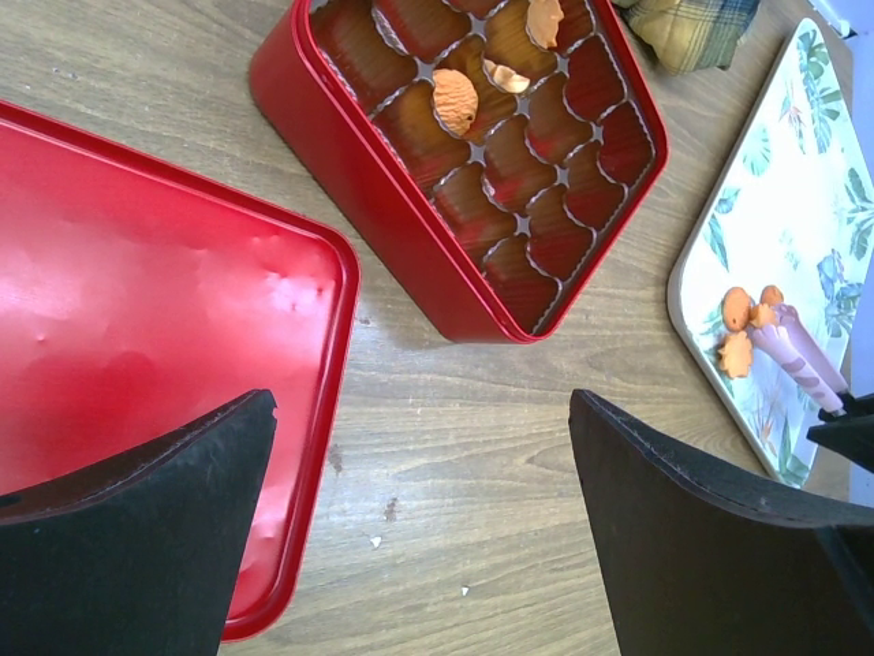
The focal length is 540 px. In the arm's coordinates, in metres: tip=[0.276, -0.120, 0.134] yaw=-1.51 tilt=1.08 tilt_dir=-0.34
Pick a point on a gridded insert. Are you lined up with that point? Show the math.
Gridded insert: pixel (529, 190)
Going straight down, the gripper lands at: (274, 390)
Error right in the image ≈ 0.129 m
Error up in the image ≈ 0.108 m
Image right, in the arm's axes = (cos(yaw), sin(yaw)) = (cos(-1.51), sin(-1.51)) = (0.061, -0.998)
Image up, in the arm's axes = (-sin(yaw), cos(yaw)) = (0.998, 0.061)
Move = error right × image right + error up × image up = 0.129 × (0.061, -0.998) + 0.108 × (0.998, 0.061) = (0.116, -0.122) m
Target = tip + move = (0.276, -0.120) + (0.116, -0.122) = (0.392, -0.242) m
Length of the move = √(0.116² + (-0.122)²) = 0.168 m
Lined up (within 0.02 m)? 0.168 ≥ 0.02, so no
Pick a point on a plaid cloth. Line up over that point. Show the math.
Plaid cloth: pixel (693, 34)
Going straight down, the gripper lands at: (274, 390)
Error right in the image ≈ 0.290 m
Error up in the image ≈ 0.257 m
Image right, in the arm's axes = (cos(yaw), sin(yaw)) = (cos(-1.51), sin(-1.51)) = (0.061, -0.998)
Image up, in the arm's axes = (-sin(yaw), cos(yaw)) = (0.998, 0.061)
Move = error right × image right + error up × image up = 0.290 × (0.061, -0.998) + 0.257 × (0.998, 0.061) = (0.274, -0.274) m
Target = tip + move = (0.276, -0.120) + (0.274, -0.274) = (0.550, -0.394) m
Length of the move = √(0.274² + (-0.274)²) = 0.387 m
Already lined up (within 0.02 m)? 0.387 ≥ 0.02, so no
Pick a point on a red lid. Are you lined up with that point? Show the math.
Red lid: pixel (161, 293)
Going straight down, the gripper lands at: (274, 390)
Error right in the image ≈ -0.048 m
Error up in the image ≈ 0.040 m
Image right, in the arm's axes = (cos(yaw), sin(yaw)) = (cos(-1.51), sin(-1.51)) = (0.061, -0.998)
Image up, in the arm's axes = (-sin(yaw), cos(yaw)) = (0.998, 0.061)
Move = error right × image right + error up × image up = -0.048 × (0.061, -0.998) + 0.040 × (0.998, 0.061) = (0.037, 0.050) m
Target = tip + move = (0.276, -0.120) + (0.037, 0.050) = (0.313, -0.070) m
Length of the move = √(0.037² + 0.050²) = 0.062 m
Lined up (within 0.02 m)? 0.062 ≥ 0.02, so no
